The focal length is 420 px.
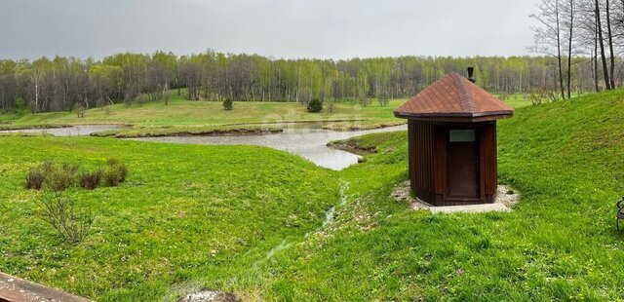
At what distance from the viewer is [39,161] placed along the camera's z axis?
22.7 meters

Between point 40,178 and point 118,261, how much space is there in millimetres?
8876

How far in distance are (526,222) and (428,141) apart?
4.15 metres

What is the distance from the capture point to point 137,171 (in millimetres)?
20578

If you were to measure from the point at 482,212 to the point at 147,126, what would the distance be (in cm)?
6799

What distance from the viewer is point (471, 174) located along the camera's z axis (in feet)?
41.8

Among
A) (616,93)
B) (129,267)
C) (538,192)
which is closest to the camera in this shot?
(129,267)

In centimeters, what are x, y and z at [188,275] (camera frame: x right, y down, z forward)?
(-290, 292, 988)

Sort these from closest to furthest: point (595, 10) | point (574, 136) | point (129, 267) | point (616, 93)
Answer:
1. point (129, 267)
2. point (574, 136)
3. point (616, 93)
4. point (595, 10)

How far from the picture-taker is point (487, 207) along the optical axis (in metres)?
11.5

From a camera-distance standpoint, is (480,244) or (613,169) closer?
(480,244)

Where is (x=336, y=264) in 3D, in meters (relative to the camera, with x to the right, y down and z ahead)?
(0.55, 2.49, 9.23)

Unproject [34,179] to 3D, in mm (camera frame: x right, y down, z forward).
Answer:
(-10748, 1114, 16297)

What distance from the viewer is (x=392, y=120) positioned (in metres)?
71.3

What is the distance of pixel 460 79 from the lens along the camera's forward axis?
509 inches

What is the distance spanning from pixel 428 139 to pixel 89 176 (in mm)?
13342

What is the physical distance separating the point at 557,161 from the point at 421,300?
1183 centimetres

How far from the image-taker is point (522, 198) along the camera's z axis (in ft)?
41.4

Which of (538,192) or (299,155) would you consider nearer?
(538,192)

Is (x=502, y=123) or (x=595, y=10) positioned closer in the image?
(x=502, y=123)

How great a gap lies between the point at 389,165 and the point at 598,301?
2058 cm

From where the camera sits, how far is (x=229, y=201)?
15.5 metres

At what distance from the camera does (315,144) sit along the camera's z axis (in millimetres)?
44969
